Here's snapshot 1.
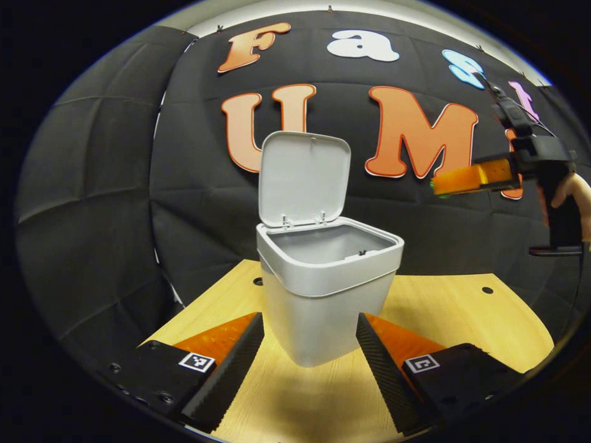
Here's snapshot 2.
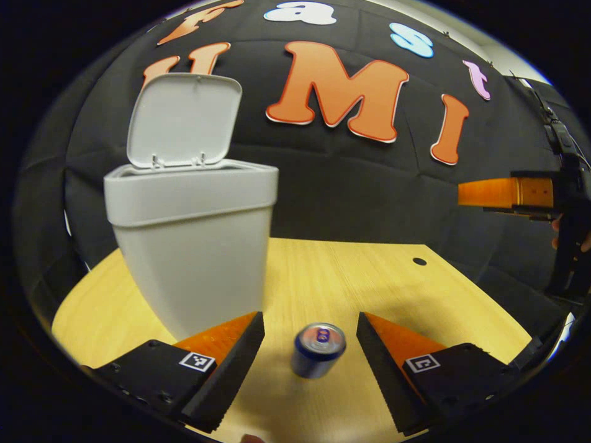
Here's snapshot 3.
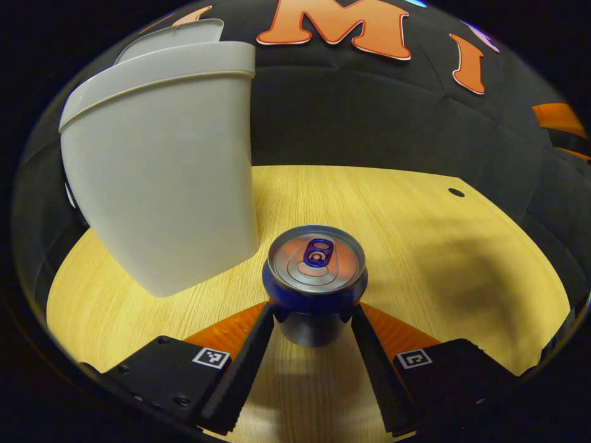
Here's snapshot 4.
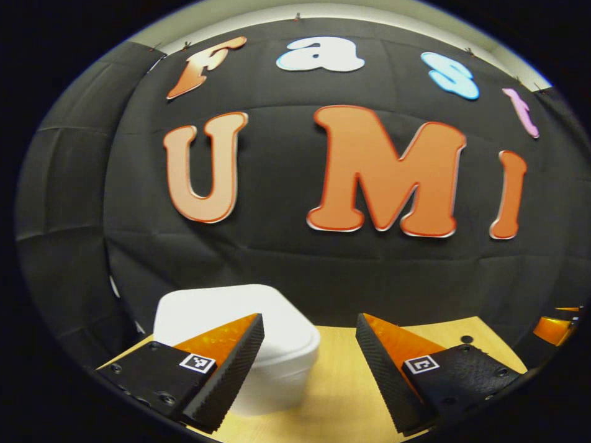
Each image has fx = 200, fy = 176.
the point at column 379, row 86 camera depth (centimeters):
34.6
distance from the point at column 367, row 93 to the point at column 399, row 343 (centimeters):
52.0
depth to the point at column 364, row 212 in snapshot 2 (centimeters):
60.5
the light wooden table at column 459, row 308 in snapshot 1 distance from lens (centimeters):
41.3
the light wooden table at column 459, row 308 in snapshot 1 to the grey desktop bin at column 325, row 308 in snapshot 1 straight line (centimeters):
53.4
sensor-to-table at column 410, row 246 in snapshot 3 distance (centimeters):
28.8
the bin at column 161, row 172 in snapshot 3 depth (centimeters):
14.2
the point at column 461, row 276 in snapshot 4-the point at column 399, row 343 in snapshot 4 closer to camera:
point at column 399, row 343 in snapshot 4
